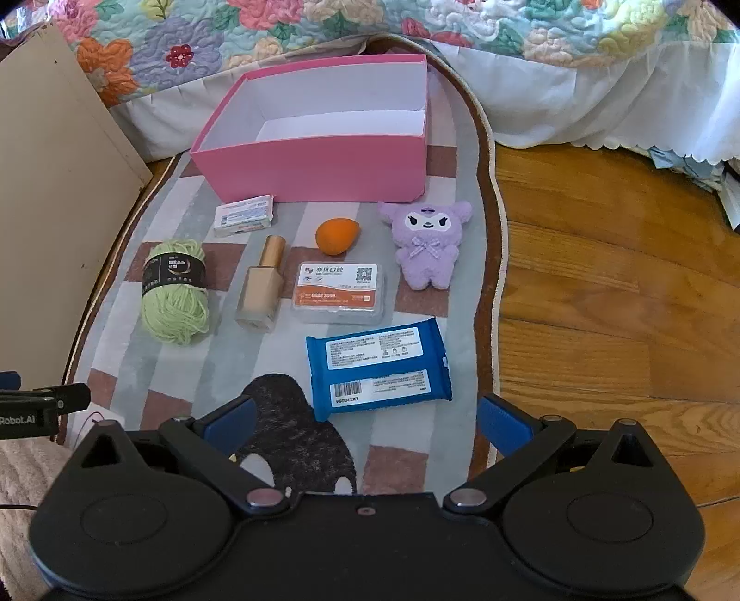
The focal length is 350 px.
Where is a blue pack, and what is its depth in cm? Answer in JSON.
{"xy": [378, 369], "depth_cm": 31.2}
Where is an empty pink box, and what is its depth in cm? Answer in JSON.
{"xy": [319, 174], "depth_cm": 37.5}
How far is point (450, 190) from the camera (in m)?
0.414
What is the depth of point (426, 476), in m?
0.284
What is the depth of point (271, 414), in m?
0.315
